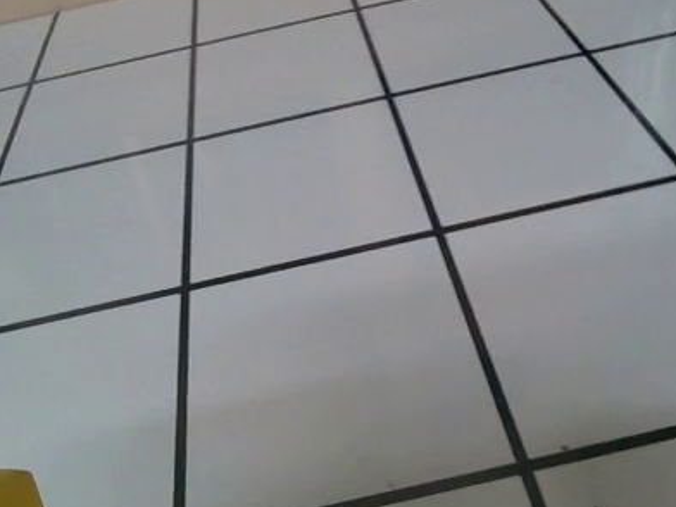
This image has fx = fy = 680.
The surface at (9, 92) and the surface at (319, 68) are 0.19 m apart.
From the viewpoint of this photo, the surface at (464, 421) is 0.20 m away.
The surface at (178, 190) lies at roughly 0.31 m from the camera.
From the lens, the surface at (587, 56) is about 0.33 m away.
Between the surface at (264, 150) and the surface at (425, 288), the one that lies farther from the camera is the surface at (264, 150).
From the lens, the surface at (9, 92) is about 0.40 m away.
The surface at (319, 68) lies at roughly 0.36 m from the camera.
